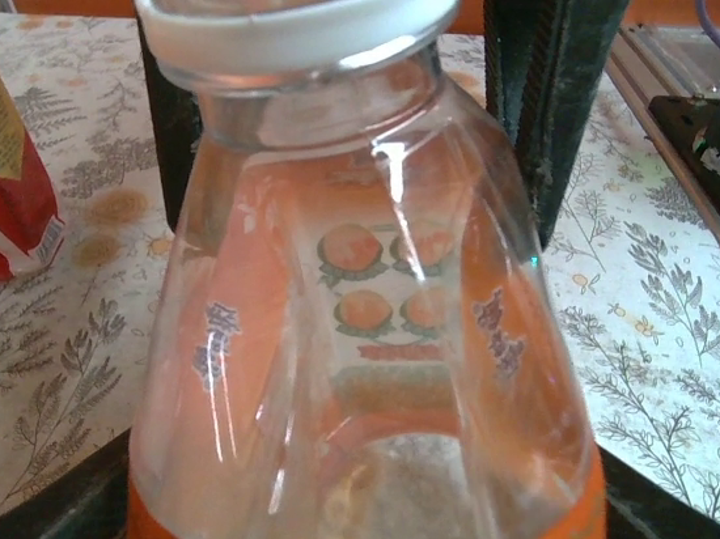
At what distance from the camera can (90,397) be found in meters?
0.230

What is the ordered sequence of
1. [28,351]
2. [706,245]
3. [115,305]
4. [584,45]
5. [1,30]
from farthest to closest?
[1,30] > [706,245] > [115,305] > [28,351] > [584,45]

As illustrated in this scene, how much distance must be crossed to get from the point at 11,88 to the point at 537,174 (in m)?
0.528

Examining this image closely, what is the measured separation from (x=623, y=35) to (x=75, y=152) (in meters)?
0.582

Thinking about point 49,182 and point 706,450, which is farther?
point 49,182

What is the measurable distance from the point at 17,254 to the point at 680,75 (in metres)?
0.583

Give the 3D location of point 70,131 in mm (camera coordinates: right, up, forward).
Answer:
(-233, 111, 396)

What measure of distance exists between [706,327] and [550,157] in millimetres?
257

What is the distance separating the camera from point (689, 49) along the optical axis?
21.81 inches

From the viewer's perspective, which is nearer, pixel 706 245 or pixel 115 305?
pixel 115 305

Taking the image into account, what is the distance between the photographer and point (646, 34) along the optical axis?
58.3 cm

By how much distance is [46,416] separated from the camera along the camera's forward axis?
0.728ft

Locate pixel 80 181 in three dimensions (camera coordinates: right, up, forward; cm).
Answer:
(-19.7, 6.2, 34.9)

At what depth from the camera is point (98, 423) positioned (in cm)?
22.1

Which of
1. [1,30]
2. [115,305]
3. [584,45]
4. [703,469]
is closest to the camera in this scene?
[584,45]

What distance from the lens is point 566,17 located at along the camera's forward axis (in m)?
0.070

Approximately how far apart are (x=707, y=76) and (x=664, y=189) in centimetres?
22.9

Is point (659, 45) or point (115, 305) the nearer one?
point (115, 305)

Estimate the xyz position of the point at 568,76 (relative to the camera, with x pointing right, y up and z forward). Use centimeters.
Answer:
(2.9, 2.7, 7.2)

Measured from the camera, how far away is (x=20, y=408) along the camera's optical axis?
224mm

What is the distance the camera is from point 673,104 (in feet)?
1.440

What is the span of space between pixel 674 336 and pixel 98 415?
285 mm

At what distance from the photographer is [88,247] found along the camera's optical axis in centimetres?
30.0
